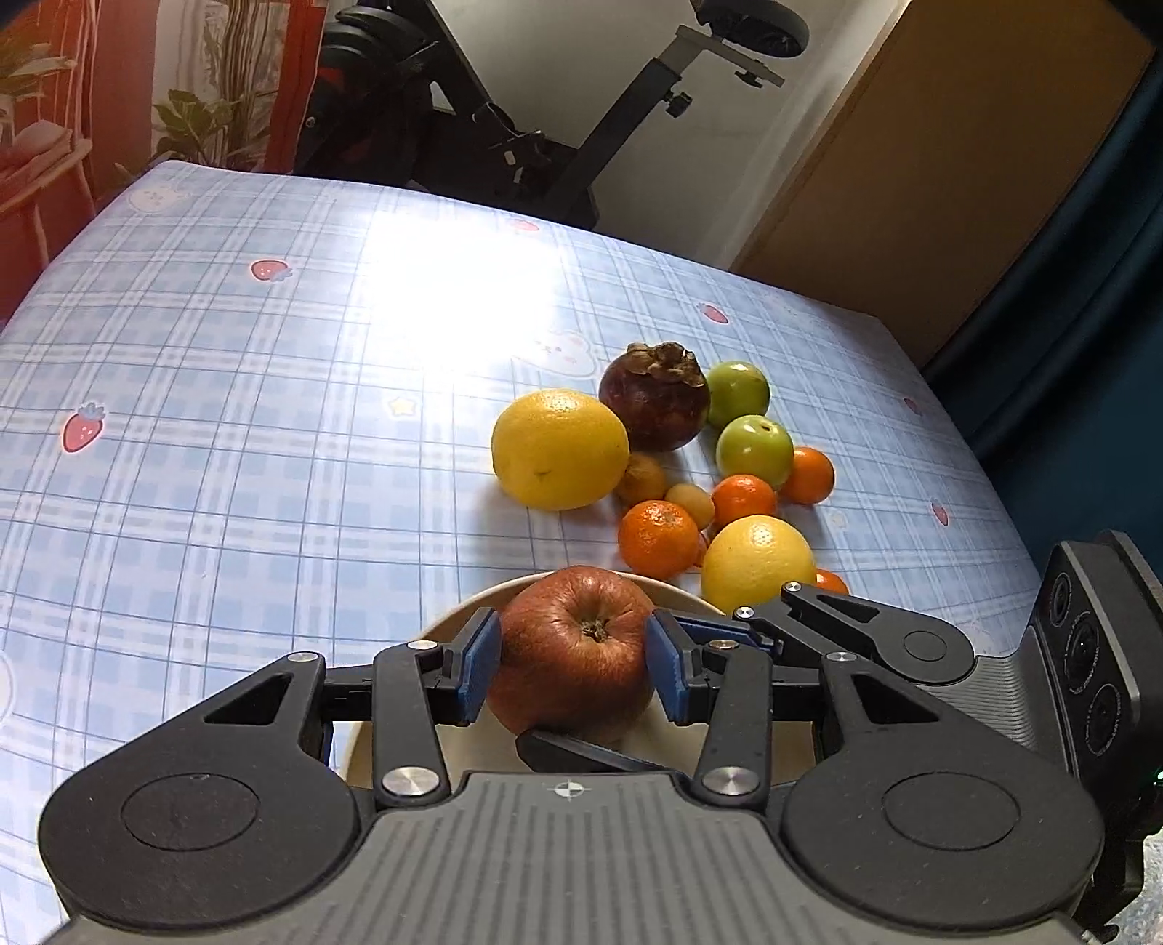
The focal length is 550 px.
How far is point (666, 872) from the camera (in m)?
0.043
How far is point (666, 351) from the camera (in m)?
0.259
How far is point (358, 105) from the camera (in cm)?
79.7
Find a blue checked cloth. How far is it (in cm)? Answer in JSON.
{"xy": [256, 437], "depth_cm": 20.8}
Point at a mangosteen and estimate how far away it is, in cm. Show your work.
Position in the image: (656, 400)
Opposite edges: (626, 348), (690, 440)
Span in pixels = sqrt((690 - 626)^2 + (440 - 348)^2) = 112 px
Real span: about 5.6 cm
Distance from the camera = focal length * real span / span in pixels = 550 * 5.6 / 112 = 27.5 cm
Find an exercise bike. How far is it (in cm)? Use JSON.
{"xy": [616, 126], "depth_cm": 78.1}
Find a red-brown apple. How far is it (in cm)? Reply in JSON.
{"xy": [581, 654], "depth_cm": 13.7}
